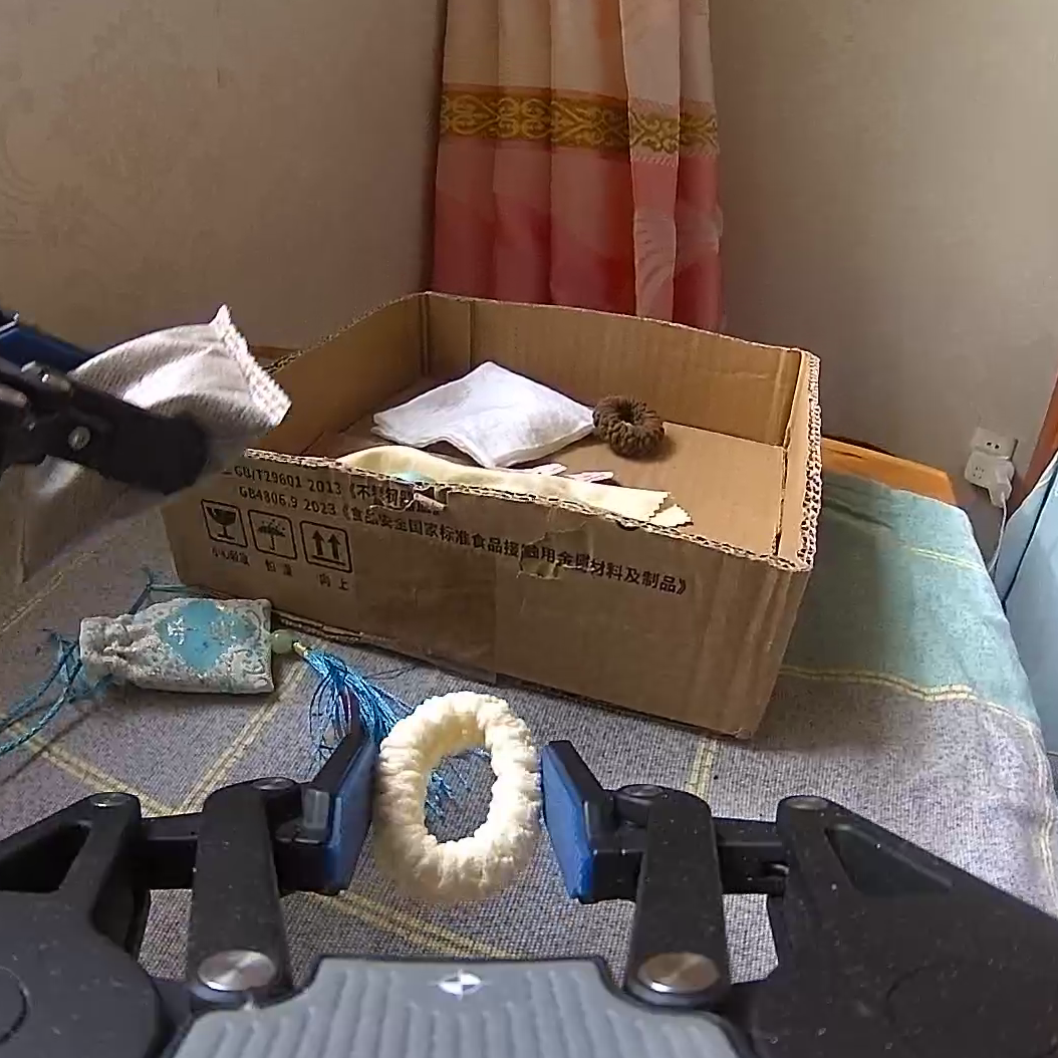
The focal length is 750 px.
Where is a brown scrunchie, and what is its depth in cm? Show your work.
Pixel: (629, 422)
Opposite edges: (602, 400), (657, 456)
Size in pixels = √((657 − 602)² + (456 − 400)²) = 78 px
Real size ≈ 4.3 cm
Distance = focal length × real size ÷ size in pixels = 750 × 4.3 ÷ 78 = 41.3 cm
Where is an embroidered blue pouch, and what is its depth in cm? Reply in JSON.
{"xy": [179, 640], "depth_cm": 26.8}
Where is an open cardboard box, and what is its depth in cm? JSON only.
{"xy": [686, 584], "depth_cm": 21.8}
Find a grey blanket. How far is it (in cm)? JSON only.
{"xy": [866, 745], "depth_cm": 24.2}
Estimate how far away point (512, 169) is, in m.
0.76
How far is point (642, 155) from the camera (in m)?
0.73
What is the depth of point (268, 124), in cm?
53.8
